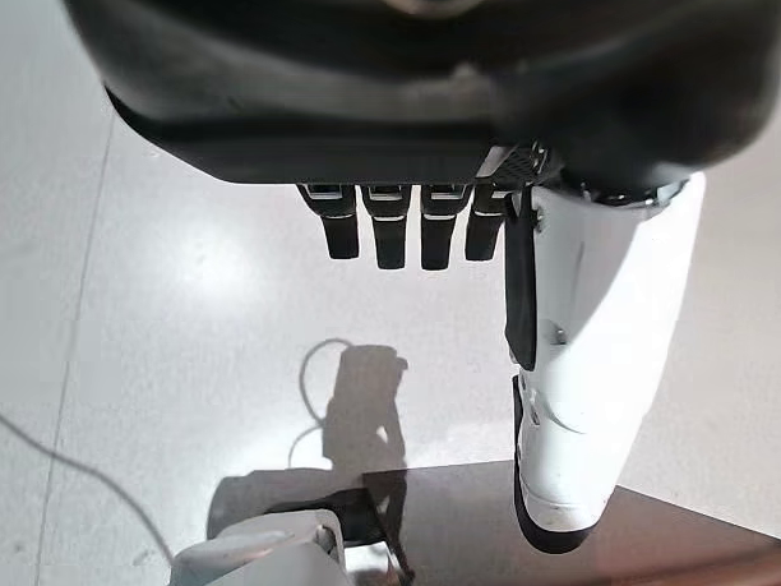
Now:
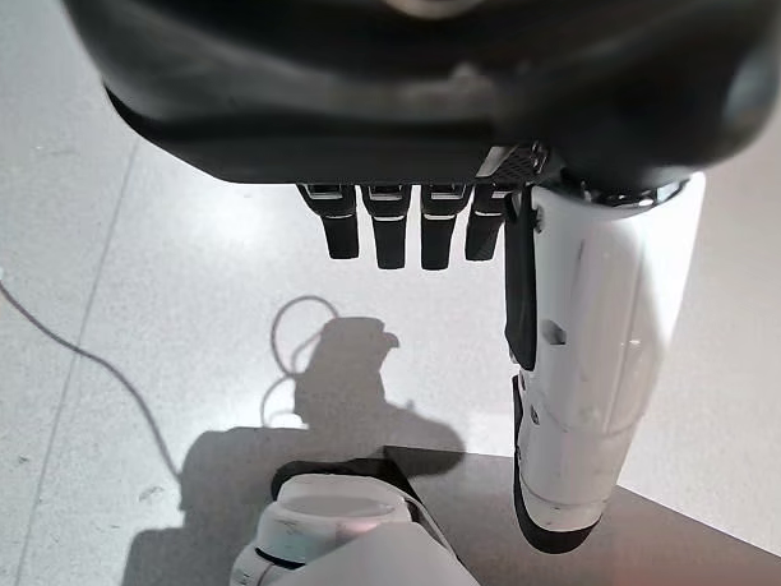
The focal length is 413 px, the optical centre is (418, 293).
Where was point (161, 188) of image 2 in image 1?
[115, 270]
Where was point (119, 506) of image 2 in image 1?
[116, 575]
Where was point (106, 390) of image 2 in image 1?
[88, 468]
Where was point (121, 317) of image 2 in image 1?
[94, 397]
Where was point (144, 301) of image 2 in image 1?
[113, 379]
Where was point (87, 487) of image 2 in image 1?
[83, 563]
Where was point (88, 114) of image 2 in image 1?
[37, 213]
